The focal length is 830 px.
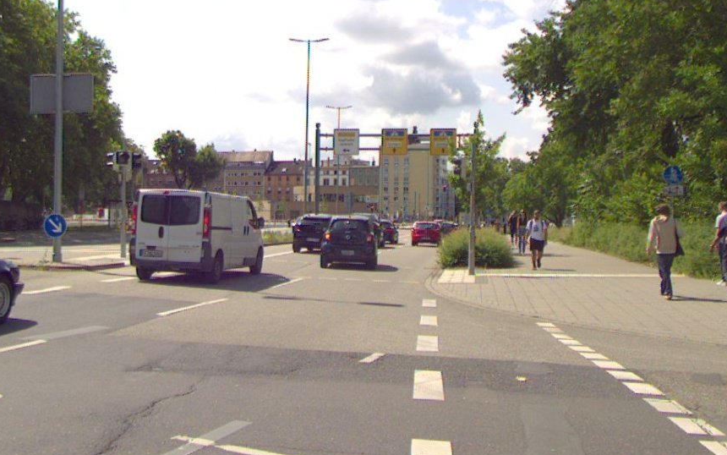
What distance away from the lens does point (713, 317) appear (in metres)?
13.7

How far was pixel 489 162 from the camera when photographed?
1453 inches

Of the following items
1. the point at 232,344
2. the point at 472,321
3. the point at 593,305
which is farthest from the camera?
the point at 593,305

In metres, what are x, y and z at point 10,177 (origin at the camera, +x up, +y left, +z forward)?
(4.44, 32.49, 72.80)

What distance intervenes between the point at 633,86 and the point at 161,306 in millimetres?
19972

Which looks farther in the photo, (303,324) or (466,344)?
(303,324)

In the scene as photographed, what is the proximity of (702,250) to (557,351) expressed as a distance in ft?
45.1

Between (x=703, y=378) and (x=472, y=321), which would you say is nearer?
(x=703, y=378)

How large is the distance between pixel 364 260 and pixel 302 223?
26.7ft

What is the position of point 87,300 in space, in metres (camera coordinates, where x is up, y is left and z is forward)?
(-1.09, 4.27, 12.44)

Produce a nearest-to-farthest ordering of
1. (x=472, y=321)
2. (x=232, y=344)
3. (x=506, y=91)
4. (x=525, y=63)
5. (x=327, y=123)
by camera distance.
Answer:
(x=232, y=344)
(x=472, y=321)
(x=525, y=63)
(x=506, y=91)
(x=327, y=123)

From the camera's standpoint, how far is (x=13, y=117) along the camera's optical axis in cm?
4471

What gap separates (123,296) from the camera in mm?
13266

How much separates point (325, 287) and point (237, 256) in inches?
139

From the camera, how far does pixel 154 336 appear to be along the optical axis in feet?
30.8

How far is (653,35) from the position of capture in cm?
3440

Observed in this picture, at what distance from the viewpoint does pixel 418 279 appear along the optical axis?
19619 millimetres

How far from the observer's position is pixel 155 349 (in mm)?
8514

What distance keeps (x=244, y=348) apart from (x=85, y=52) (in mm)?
47849

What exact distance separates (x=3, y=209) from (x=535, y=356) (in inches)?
2256

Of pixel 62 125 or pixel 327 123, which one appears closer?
pixel 62 125

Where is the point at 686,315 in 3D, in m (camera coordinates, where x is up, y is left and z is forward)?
(-1.30, -4.94, 13.85)

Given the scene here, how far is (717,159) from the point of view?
26036mm
